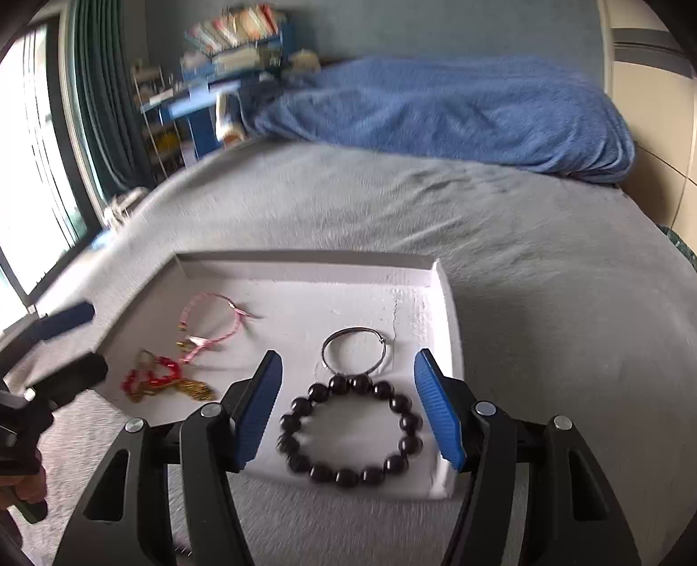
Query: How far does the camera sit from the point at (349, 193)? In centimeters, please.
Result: ~44.2 cm
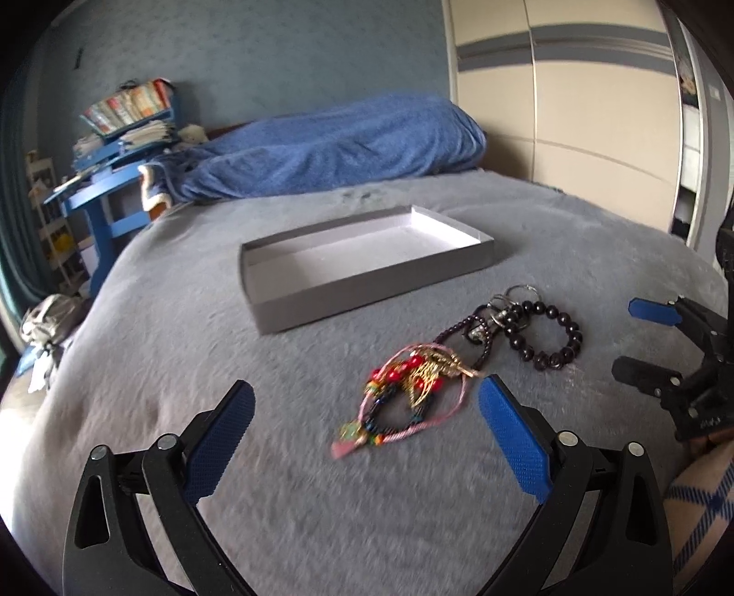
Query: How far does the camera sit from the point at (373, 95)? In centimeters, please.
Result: ~153.4 cm
